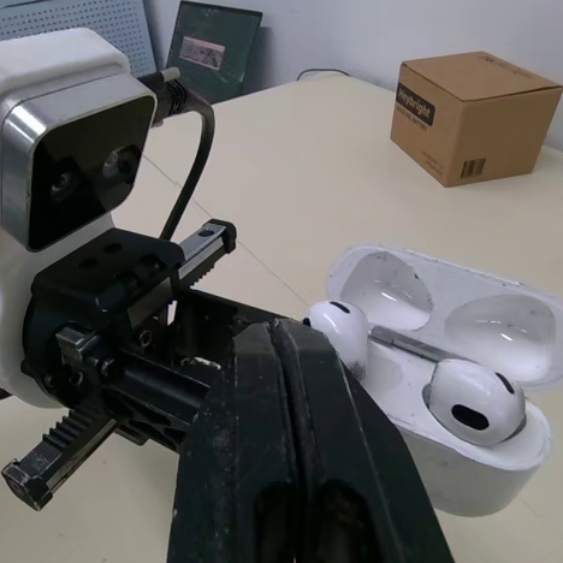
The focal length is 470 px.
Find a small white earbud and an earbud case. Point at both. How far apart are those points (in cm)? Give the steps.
Small white earbud: pixel (469, 397), depth: about 9.3 cm
Earbud case: pixel (493, 321), depth: about 11.5 cm
Difference across the image: about 2.2 cm
Depth difference = 11.5 - 9.3 = 2.2 cm
Total distance = sqrt(difference across the image^2 + depth difference^2) = sqrt(2.2^2 + 2.2^2) = 3.1 cm
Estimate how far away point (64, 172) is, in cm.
11.2
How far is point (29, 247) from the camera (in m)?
0.121
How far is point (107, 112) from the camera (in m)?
0.110
